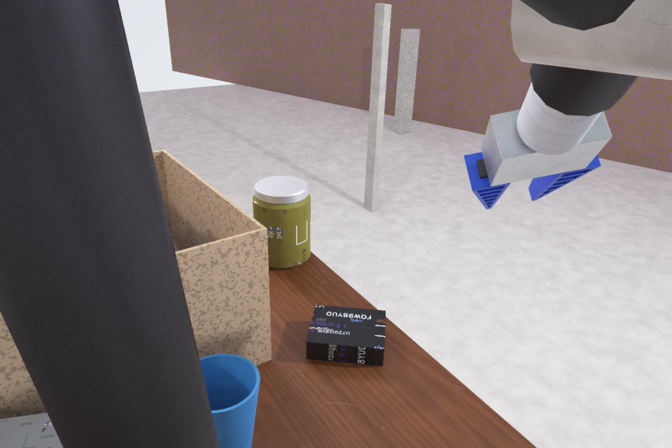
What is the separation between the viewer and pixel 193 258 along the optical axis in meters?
0.50

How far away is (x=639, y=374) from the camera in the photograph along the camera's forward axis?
160.3cm

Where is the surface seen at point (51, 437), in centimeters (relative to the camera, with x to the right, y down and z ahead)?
(-22.4, 16.8, 41.2)

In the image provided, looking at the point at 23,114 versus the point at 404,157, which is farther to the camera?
the point at 404,157

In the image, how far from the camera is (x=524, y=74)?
141.30 inches

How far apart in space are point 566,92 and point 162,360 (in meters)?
0.24

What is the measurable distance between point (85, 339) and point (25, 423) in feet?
1.15

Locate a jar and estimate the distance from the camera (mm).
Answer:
(284, 219), 749 mm

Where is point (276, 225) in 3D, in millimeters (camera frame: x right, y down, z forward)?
(-85, 3, 752)

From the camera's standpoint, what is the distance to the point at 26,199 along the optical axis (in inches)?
4.97

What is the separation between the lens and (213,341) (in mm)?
549

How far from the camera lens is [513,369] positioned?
160.5cm

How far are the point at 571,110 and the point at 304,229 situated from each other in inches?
20.53

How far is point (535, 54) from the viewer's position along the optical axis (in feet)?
0.81

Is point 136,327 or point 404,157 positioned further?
point 404,157

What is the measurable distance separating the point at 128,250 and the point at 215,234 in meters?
0.51

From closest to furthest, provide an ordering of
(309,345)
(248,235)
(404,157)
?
1. (248,235)
2. (309,345)
3. (404,157)

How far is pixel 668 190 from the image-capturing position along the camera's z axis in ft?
9.80
